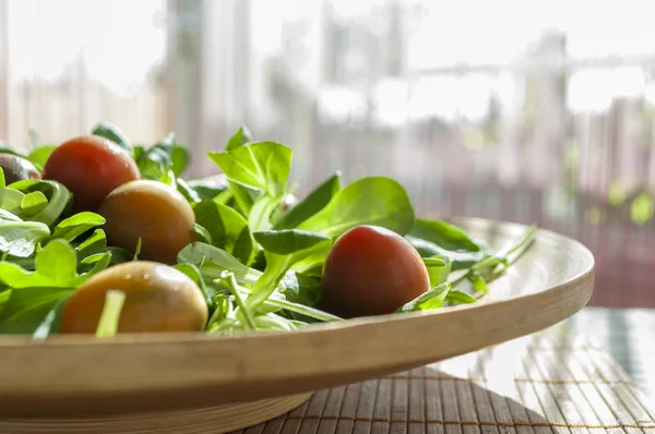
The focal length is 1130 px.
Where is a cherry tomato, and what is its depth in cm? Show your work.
Location: (141, 301)
Opposite edges: (66, 303), (204, 299)
Span in the image = sqrt((204 - 66)**2 + (303 - 299)**2) = 138 px
True span ~ 3.2 cm
Distance from the camera = focal length * true span / span in the image = 1130 * 3.2 / 138 = 26.2 cm
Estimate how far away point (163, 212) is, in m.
0.330
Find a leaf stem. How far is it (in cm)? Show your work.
Location: (295, 308)
Opposite edges: (237, 289), (345, 320)
Span in the image = sqrt((345 - 237)**2 + (320 - 289)**2) = 112 px
True span ~ 3.0 cm
Distance from the camera = focal length * true span / span in the image = 1130 * 3.0 / 112 = 30.3 cm
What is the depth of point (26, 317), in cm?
27.0
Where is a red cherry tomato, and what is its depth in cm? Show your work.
Location: (371, 273)
Opposite edges: (321, 285), (423, 262)
Span in the image = sqrt((423 - 321)**2 + (285 - 262)**2) = 105 px
True span ~ 3.0 cm
Distance from the camera = focal length * true span / span in the image = 1130 * 3.0 / 105 = 32.3 cm
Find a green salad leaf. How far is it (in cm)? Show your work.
Location: (365, 208)
Opposite edges: (298, 225), (408, 200)
Span in the image = sqrt((408 - 298)**2 + (225 - 200)**2) = 113 px
True span ~ 3.8 cm
Distance from the camera = focal length * true span / span in the image = 1130 * 3.8 / 113 = 38.0 cm
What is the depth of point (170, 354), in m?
0.224
